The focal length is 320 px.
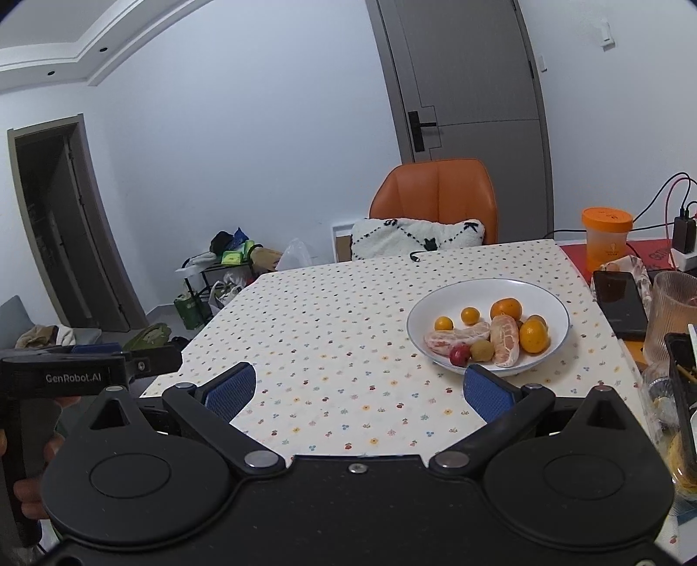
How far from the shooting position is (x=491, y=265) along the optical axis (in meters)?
0.593

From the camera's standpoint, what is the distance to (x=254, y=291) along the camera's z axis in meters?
0.724

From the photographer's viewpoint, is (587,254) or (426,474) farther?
(587,254)

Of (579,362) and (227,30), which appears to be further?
(227,30)

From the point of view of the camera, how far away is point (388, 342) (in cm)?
44.6

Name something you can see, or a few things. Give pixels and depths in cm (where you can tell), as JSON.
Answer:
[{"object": "orange cup", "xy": [605, 237], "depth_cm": 42.9}, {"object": "flowered cloth", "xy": [339, 322], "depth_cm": 52.4}, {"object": "ribbed glass", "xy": [670, 313]}, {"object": "black phone", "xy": [618, 303], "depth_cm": 35.8}, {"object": "white bowl", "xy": [453, 298], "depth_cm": 46.1}, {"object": "red fruit", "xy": [459, 355], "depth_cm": 34.9}]

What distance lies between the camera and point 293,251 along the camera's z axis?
1876 mm

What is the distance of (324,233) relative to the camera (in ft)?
6.731

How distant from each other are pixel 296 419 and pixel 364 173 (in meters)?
1.717

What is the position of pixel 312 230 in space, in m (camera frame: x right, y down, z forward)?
(-0.296, -0.367, 2.059)

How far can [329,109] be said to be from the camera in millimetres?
1700

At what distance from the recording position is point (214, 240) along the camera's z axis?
207.7 cm

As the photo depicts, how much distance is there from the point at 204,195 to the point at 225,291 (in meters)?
0.736

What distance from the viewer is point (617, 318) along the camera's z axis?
1.098 ft

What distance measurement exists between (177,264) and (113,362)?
8.604ft

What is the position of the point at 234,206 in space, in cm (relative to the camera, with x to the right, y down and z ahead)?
(-84.7, -55.9, 207.4)

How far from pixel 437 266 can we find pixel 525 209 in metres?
1.448

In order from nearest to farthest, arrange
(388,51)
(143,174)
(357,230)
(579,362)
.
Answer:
(579,362), (357,230), (388,51), (143,174)
